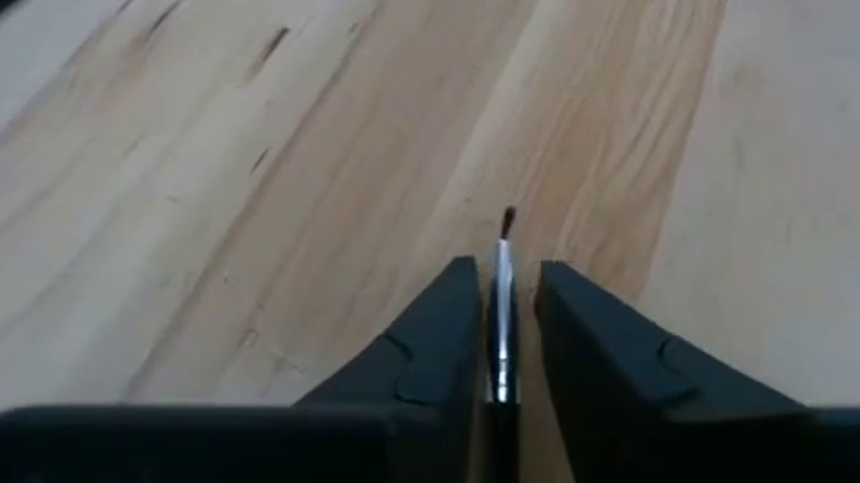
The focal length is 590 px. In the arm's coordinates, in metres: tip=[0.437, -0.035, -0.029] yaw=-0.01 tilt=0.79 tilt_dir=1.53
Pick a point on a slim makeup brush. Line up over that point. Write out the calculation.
Slim makeup brush: pixel (505, 301)
Going straight down, the gripper lands at: (512, 291)
Gap right in the image ≈ -0.004 m
Gap up in the image ≈ -0.009 m
Image right, in the arm's axes = (cos(yaw), sin(yaw)) = (cos(-0.01), sin(-0.01)) = (1.000, -0.010)
Image up, in the arm's axes = (-sin(yaw), cos(yaw)) = (0.010, 1.000)
Move = gap right × image right + gap up × image up = -0.004 × (1.000, -0.010) + (-0.009) × (0.010, 1.000) = (-0.004, -0.009) m
Target = tip + move = (0.437, -0.035) + (-0.004, -0.009) = (0.433, -0.044) m
Length of the move = √((-0.004)² + (-0.009)²) = 0.010 m
Lined up to begin with (within 0.02 m)? 0.010 < 0.02, so yes
